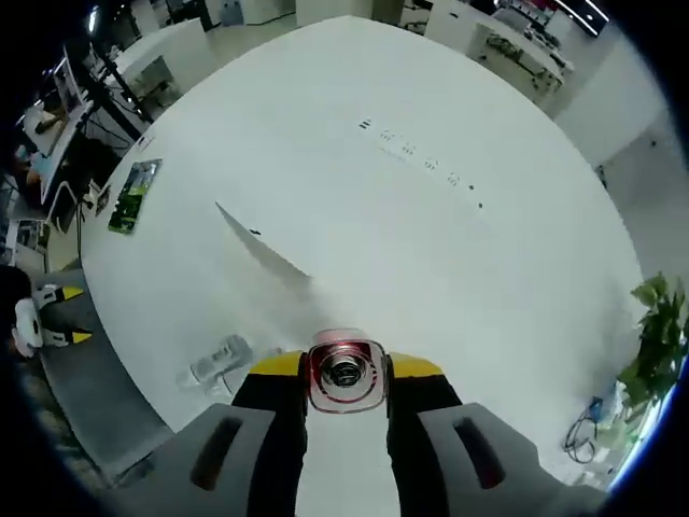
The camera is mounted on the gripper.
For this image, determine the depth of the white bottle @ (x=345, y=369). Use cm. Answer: 9.6 centimeters
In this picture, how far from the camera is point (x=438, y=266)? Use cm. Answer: 27.4 centimeters
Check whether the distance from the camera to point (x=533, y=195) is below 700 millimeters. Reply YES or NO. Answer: YES
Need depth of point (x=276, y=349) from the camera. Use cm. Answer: 24.2 centimeters
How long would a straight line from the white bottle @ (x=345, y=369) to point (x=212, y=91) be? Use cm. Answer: 59.3 centimeters
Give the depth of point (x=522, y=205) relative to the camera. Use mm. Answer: 308 millimeters
